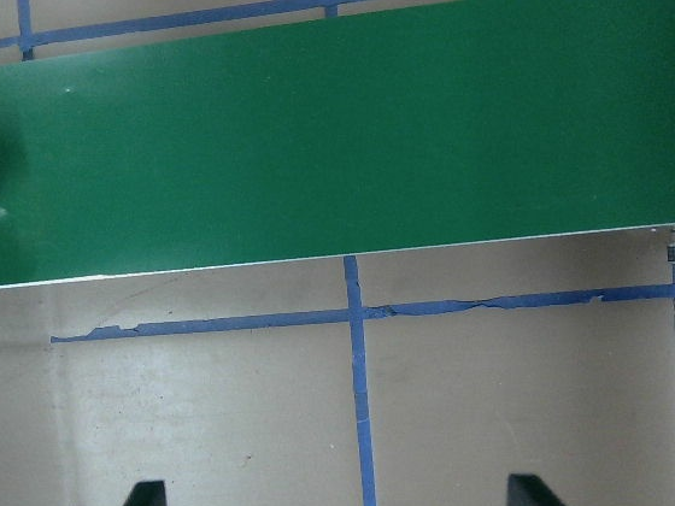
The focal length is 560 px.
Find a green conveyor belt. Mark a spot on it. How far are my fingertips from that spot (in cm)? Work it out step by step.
Where the fingertips would meet: at (333, 489), depth: about 16.0 cm
Green conveyor belt: at (473, 119), depth: about 35.0 cm
Forward = object depth - fingertip depth = 35.0 - 16.0 = 19.0 cm
Right of the fingertips: about 10.1 cm
Down from the fingertips: about -16.3 cm
Total distance = sqrt(forward^2 + right^2 + down^2) = sqrt(19.0^2 + 10.1^2 + (-16.3)^2) = 27.0 cm
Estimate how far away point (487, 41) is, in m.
0.346
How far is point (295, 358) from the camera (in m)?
0.443
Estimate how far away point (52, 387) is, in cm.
46.6
